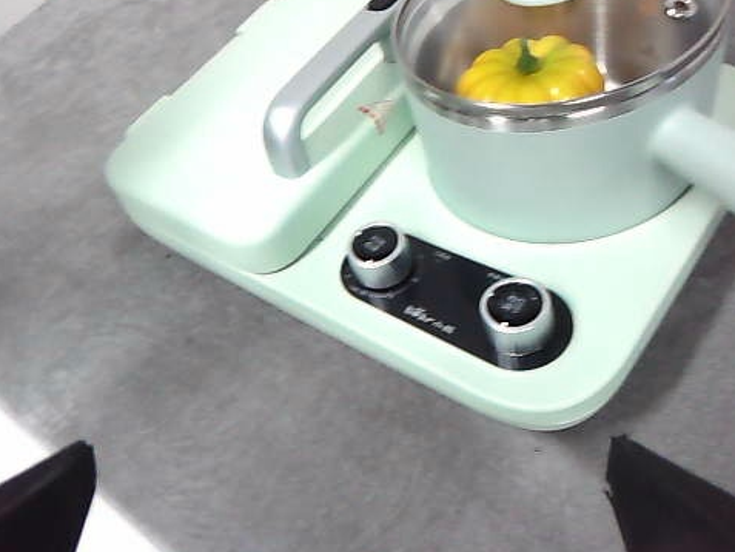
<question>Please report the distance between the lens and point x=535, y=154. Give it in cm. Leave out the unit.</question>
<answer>32.1</answer>
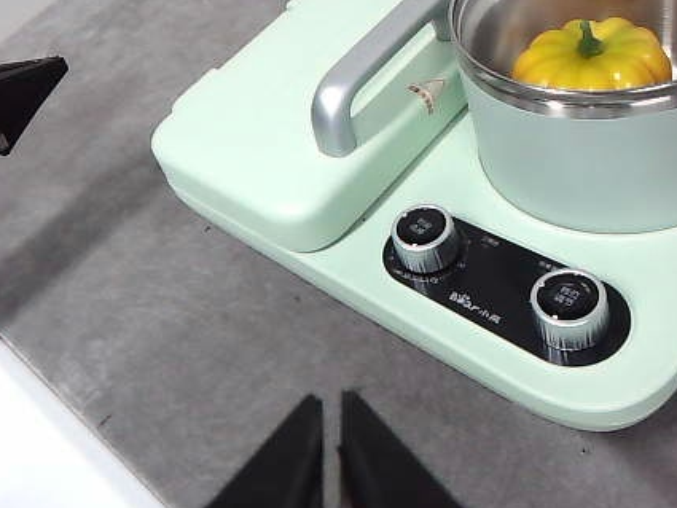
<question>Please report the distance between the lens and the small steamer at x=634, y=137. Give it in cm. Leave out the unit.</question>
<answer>30.9</answer>
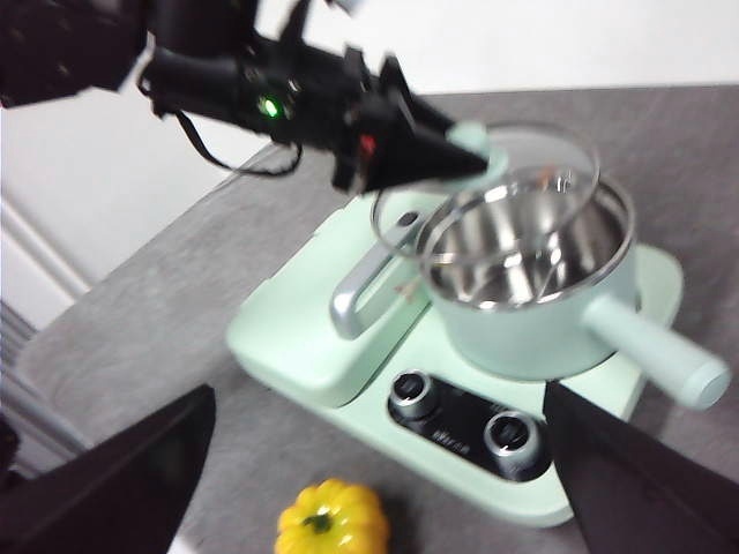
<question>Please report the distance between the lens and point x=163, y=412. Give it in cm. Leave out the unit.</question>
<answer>10.6</answer>
